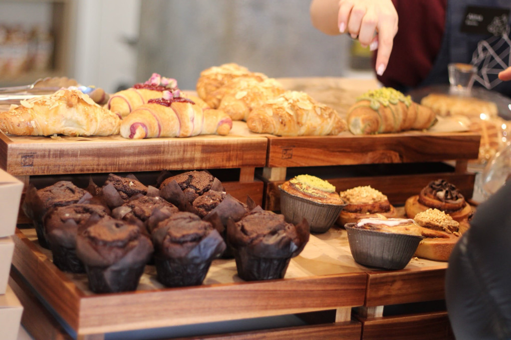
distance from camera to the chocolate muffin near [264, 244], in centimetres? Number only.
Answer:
102.2
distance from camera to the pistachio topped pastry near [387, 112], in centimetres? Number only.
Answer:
143.8
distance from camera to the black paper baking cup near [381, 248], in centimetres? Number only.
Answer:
111.1
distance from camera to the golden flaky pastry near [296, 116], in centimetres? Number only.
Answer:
135.2
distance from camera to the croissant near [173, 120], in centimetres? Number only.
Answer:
126.5
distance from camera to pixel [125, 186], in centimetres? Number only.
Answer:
114.1
